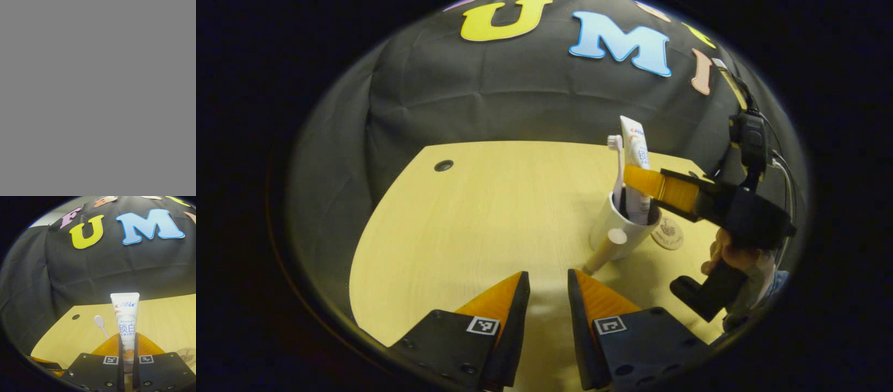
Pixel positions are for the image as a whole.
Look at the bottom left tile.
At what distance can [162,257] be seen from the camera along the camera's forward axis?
0.331 m

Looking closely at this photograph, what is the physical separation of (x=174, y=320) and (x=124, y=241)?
19.90 inches

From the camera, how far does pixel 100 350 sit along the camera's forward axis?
3.31 inches

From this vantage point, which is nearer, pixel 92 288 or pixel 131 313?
pixel 131 313

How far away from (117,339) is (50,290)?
852 mm

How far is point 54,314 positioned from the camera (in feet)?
2.595

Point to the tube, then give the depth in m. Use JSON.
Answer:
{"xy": [125, 319], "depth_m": 0.104}

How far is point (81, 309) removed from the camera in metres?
0.644

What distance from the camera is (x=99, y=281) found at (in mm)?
592

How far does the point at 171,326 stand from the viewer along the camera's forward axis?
187 millimetres

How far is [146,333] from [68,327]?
0.393m

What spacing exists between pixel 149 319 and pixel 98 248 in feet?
1.746

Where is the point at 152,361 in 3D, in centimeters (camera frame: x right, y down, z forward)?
(4.1, 6.6, 4.5)

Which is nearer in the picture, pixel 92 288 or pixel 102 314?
pixel 102 314

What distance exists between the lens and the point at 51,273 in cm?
80.7

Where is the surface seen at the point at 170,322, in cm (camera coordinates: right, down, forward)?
(23.2, 10.3, 20.7)

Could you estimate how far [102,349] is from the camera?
86 mm

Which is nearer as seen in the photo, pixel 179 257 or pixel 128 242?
pixel 179 257
